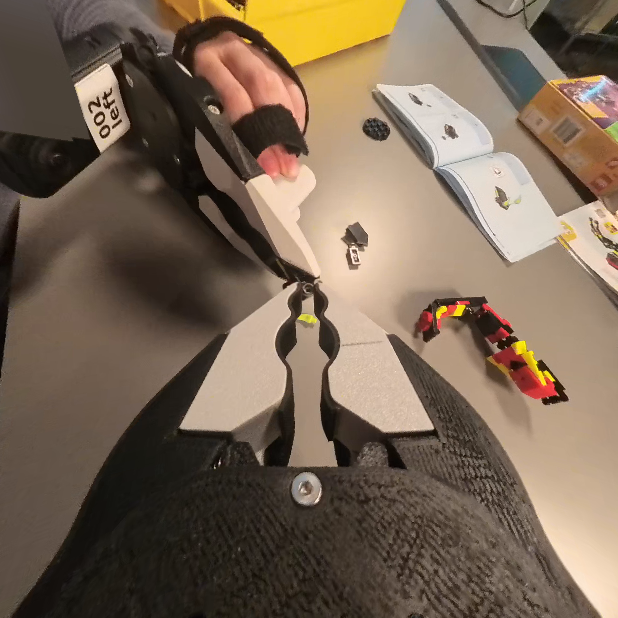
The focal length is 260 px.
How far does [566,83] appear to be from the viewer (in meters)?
0.333

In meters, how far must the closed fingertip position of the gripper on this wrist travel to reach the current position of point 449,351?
0.140

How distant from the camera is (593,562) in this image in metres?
0.175

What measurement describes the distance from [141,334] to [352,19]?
42.8 cm

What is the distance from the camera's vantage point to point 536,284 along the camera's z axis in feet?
0.852

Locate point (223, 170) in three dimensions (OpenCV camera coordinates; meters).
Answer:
(-0.047, -0.076, 0.143)

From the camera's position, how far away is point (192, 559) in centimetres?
4.2

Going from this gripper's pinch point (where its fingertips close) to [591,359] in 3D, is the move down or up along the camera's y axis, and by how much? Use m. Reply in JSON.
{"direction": "down", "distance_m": 0.060}

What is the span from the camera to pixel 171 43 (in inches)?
7.54

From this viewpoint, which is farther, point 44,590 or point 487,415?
point 487,415

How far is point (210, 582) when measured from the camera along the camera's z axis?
0.040 meters

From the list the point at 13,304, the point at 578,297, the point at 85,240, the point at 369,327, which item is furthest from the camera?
the point at 578,297

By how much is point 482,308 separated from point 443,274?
0.046 meters

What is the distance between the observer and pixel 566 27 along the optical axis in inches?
91.17

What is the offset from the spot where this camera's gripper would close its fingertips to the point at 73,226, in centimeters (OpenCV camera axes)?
(-17.4, -4.7, 3.9)

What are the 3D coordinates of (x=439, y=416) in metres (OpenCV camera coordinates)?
(0.034, 0.028, 0.067)

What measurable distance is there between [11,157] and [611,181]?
541 mm

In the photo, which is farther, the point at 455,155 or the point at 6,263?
the point at 455,155

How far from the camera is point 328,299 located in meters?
0.117

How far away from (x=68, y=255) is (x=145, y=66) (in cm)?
13.2

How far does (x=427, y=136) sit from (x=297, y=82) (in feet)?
0.589

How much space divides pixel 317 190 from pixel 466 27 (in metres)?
0.494

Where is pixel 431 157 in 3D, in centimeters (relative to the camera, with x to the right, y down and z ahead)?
(13.7, -17.0, 29.2)

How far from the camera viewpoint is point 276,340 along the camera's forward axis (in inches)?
3.67

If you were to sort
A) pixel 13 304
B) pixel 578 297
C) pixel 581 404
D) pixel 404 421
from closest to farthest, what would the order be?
pixel 404 421, pixel 13 304, pixel 581 404, pixel 578 297

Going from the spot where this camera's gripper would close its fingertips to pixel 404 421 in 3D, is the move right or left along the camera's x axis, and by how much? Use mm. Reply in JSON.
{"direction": "right", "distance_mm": 25}

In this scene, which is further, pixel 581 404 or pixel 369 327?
pixel 581 404
